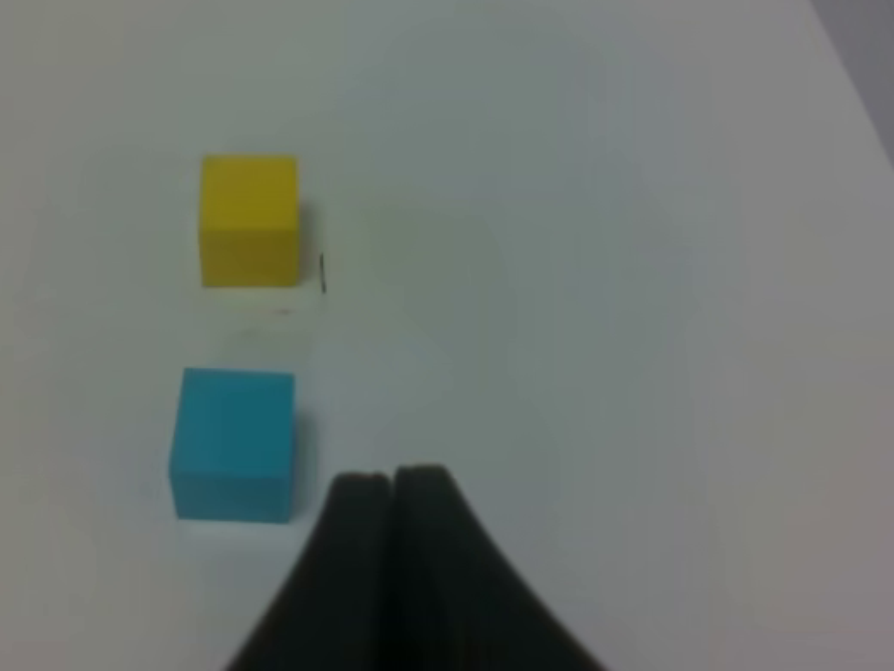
Q1. Left or right: which direction should I push the blue cube at 236,441 to widen its gap from the photo's centre line?
A1. left

Q2. If air were blown at the blue cube at 236,441 from the outside inward toward the photo's middle, which way would the blue cube at 236,441 be pushed, right or left?
A2. right

Q3. To drag a selection box from the center of the yellow cube at 250,217 to the center of the blue cube at 236,441 in top-origin pixel coordinates, would the y displacement be positive or negative?
A3. positive

